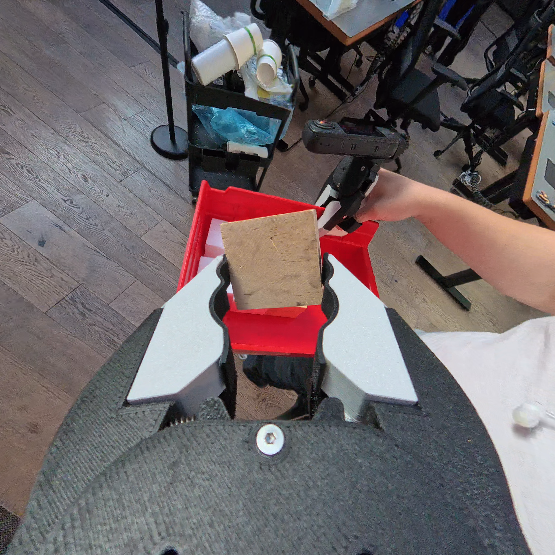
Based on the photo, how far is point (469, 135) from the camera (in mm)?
2341

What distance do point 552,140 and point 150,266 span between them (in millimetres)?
2514

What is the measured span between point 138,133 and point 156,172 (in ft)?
0.94

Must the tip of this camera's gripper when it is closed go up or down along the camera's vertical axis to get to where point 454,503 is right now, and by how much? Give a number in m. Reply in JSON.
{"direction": "down", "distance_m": 0.055}

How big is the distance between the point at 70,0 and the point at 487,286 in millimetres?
3712

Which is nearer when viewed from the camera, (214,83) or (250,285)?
(250,285)

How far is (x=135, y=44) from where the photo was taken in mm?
1582

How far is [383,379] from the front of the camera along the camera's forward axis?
6.6cm

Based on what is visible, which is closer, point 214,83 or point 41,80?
point 214,83

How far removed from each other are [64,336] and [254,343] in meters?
1.10

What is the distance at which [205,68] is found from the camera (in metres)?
0.72

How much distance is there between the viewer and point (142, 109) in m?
1.44

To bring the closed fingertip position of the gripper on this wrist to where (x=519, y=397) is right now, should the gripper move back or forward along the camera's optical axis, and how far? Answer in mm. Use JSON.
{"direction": "forward", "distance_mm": 62}

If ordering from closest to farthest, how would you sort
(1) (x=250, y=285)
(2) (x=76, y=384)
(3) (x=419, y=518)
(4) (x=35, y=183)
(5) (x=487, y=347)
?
(3) (x=419, y=518) < (1) (x=250, y=285) < (5) (x=487, y=347) < (2) (x=76, y=384) < (4) (x=35, y=183)

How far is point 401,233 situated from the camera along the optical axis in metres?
1.86

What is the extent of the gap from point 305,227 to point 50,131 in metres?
1.78

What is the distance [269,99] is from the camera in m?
0.81

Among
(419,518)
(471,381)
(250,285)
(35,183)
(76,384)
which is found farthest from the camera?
(35,183)

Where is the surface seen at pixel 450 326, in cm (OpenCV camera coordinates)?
(127.4, 35.8, 171.2)

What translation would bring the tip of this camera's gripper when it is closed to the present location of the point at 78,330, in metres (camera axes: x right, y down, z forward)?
(-0.841, 0.239, 0.833)

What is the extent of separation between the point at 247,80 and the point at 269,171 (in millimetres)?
828

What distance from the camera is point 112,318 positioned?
1.04m

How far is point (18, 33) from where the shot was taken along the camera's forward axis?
4.367 feet

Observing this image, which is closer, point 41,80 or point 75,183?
point 75,183

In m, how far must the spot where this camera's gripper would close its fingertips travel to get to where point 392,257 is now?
1.81

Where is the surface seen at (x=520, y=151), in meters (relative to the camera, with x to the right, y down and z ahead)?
(3.200, -1.668, 3.071)

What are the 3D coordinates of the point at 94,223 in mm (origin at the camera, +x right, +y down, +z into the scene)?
(-897, -264, 1140)
